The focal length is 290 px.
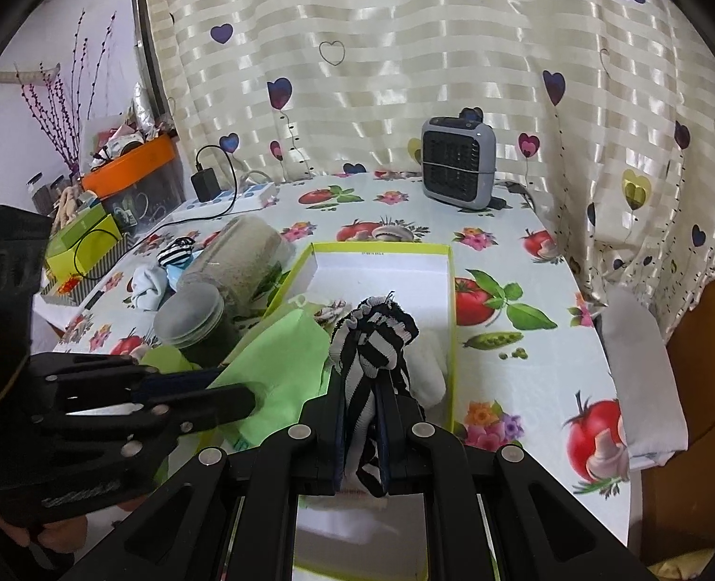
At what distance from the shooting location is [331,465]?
0.068 metres

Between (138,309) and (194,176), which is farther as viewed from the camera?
(194,176)

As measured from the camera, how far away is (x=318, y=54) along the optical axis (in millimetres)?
379

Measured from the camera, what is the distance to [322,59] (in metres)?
0.387

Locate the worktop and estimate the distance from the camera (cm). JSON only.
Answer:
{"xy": [522, 267], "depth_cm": 28.9}

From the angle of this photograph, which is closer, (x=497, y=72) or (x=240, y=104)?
(x=497, y=72)

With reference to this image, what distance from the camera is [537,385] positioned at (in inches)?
7.22

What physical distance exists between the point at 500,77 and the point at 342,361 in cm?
54.0

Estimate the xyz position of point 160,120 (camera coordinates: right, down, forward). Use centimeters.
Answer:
(-50.8, -44.8, 52.8)

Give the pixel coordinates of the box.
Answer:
[447, 315]

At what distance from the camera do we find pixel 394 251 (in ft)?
0.969

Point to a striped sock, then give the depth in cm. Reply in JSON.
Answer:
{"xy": [372, 348], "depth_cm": 10.8}

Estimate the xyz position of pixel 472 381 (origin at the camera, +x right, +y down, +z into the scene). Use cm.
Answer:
(8.7, 6.8, 19.9)

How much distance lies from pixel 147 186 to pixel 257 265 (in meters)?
0.576

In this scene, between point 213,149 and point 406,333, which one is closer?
point 406,333

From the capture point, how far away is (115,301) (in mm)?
366

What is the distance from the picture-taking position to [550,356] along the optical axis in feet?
0.649

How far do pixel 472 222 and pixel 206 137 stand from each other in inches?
23.43

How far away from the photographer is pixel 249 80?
0.443 metres

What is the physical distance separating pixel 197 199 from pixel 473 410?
2.226 ft
